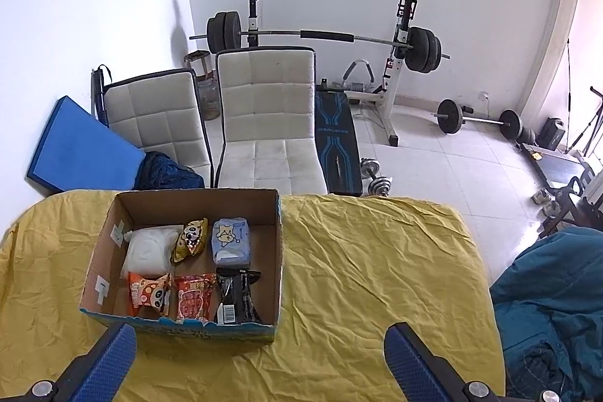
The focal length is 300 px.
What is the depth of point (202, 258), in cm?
60.0
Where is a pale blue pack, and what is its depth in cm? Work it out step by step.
Location: (230, 241)
Edge pixels: (210, 242), (249, 242)
Apparent span = 249 - 210 = 39 px
Actual span ≈ 7.4 cm
Distance = focal length × actual span / apparent span = 300 × 7.4 / 39 = 56.9 cm
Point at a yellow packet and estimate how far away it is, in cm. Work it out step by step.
Location: (190, 240)
Edge pixels: (183, 228), (195, 255)
Apparent span = √((195 - 183)² + (255 - 228)²) = 30 px
Actual span ≈ 5.9 cm
Distance = focal length × actual span / apparent span = 300 × 5.9 / 30 = 59.0 cm
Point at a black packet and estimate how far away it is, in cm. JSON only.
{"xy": [236, 297], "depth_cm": 52.1}
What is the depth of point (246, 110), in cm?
117.9
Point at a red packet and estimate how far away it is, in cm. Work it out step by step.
Location: (194, 296)
Edge pixels: (178, 299), (212, 296)
Apparent span = √((212 - 178)² + (299 - 296)²) = 34 px
Actual span ≈ 6.3 cm
Distance = focal length × actual span / apparent span = 300 × 6.3 / 34 = 55.6 cm
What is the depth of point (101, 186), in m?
0.90
